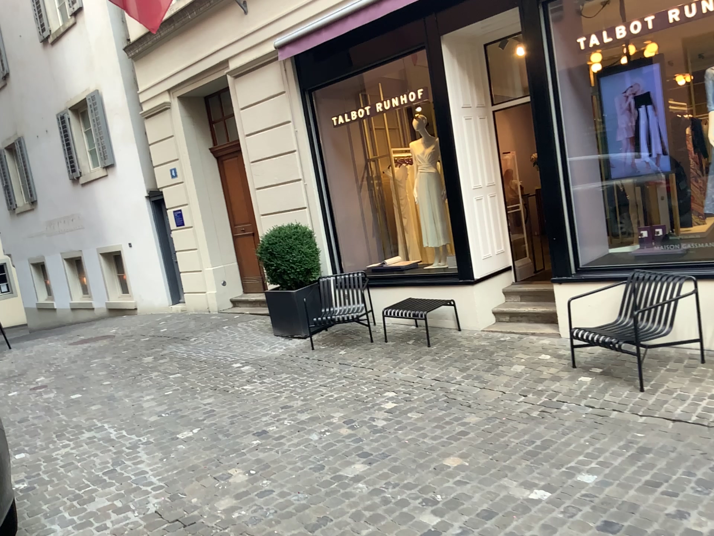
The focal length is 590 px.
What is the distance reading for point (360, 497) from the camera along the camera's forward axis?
3230 mm

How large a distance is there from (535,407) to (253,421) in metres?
2.15

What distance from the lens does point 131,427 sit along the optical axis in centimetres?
486

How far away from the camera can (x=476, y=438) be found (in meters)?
3.89

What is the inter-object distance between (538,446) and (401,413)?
1.14 m

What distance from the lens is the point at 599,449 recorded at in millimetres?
3555

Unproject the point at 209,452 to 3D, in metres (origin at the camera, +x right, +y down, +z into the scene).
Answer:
(-0.98, 1.28, 4.11)

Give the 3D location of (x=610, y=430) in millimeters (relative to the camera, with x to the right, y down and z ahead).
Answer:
(1681, 1044, 3826)

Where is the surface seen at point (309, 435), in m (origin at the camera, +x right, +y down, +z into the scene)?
(-0.29, 1.19, 4.23)

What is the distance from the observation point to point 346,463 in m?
3.69

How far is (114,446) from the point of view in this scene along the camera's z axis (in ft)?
14.4

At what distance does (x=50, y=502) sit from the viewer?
3.52m

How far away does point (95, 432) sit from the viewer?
15.7 ft

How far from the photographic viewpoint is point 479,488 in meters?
3.20
